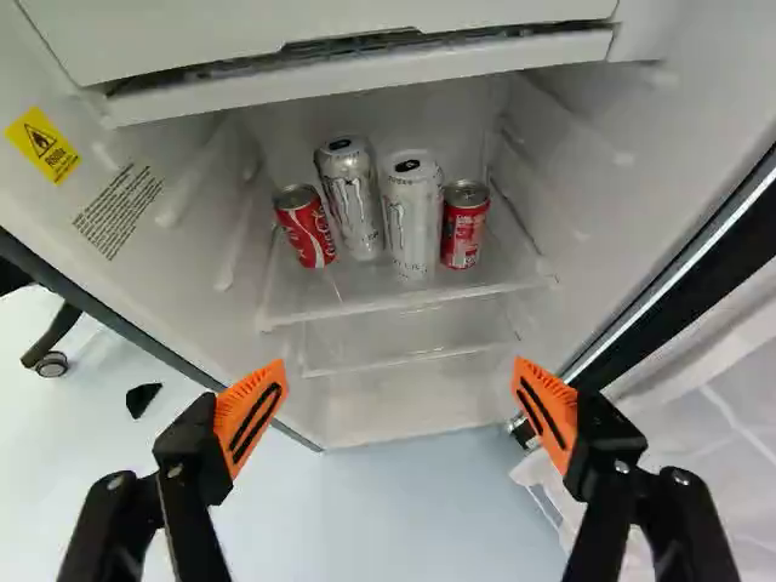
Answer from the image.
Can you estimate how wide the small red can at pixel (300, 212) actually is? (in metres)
roughly 0.053 metres
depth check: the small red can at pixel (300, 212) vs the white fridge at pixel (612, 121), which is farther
the small red can
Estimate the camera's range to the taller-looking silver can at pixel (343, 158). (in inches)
roughly 12.0 inches
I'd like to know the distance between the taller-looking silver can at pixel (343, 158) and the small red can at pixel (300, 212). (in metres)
roughly 0.086 metres
